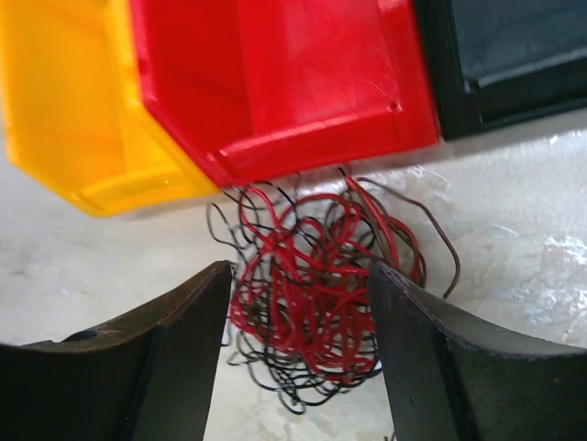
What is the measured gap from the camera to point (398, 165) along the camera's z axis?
19.2 cm

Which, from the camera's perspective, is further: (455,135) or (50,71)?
(50,71)

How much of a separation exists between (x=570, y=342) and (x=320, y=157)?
0.143 metres

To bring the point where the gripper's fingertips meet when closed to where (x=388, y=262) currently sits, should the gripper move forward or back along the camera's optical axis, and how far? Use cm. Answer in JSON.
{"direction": "forward", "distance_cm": 3.7}

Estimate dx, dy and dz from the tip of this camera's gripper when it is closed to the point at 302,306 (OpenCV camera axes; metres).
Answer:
(0.002, 0.026, 0.048)

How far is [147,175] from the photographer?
0.214m

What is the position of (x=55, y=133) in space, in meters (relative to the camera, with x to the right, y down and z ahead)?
(-0.163, -0.061, 0.237)

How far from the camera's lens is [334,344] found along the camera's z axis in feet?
0.651

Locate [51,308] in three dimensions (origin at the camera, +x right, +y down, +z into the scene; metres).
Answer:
(-0.243, 0.080, 0.348)

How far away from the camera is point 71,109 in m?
0.248

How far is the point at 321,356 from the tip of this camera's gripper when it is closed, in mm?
72

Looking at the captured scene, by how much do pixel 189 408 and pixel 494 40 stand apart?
0.189 m

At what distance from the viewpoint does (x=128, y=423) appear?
0.222 feet

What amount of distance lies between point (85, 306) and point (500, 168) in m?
0.342

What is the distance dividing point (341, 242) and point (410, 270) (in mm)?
40

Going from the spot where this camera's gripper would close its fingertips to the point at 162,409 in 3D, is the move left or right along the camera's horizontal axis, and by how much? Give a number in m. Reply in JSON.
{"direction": "left", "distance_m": 0.029}

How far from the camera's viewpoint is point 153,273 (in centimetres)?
28.1

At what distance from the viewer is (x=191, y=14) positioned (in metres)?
0.188

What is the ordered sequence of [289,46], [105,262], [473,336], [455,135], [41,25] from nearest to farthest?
[473,336]
[455,135]
[289,46]
[41,25]
[105,262]

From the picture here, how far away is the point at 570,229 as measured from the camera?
16.0 centimetres

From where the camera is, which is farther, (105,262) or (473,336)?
(105,262)

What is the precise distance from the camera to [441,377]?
0.074m

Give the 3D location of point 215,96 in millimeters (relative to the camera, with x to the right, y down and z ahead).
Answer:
(-46, -71, 197)

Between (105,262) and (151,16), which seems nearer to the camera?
(151,16)

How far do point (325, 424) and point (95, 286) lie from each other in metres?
0.228

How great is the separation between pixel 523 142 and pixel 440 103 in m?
0.057

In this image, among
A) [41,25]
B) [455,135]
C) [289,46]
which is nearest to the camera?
[455,135]
